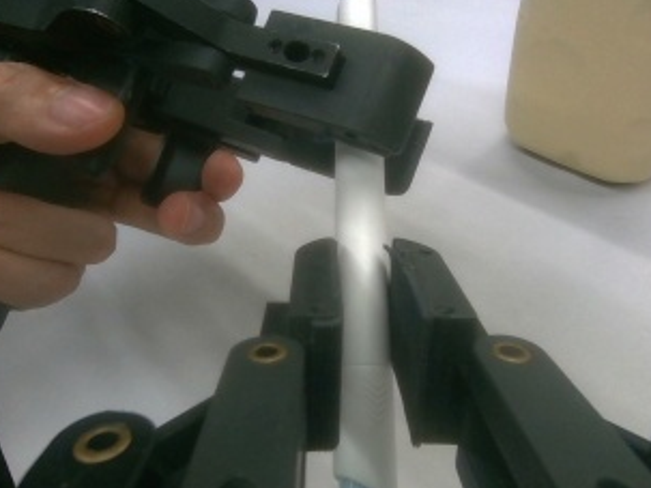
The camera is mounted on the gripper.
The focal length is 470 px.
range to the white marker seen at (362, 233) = 9.0cm
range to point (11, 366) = 21.0cm
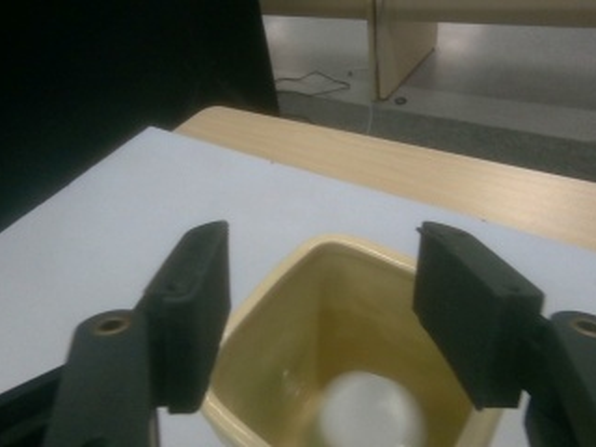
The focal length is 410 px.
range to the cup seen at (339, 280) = 17.2cm
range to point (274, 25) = 276.3cm
